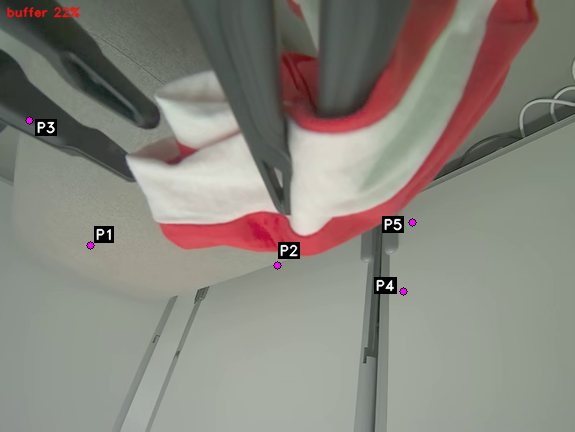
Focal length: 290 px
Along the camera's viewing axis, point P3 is 122 mm out.
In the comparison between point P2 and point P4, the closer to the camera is point P4.
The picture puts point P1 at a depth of 731 mm.
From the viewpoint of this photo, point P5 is 732 mm away.
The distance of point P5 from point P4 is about 183 mm.
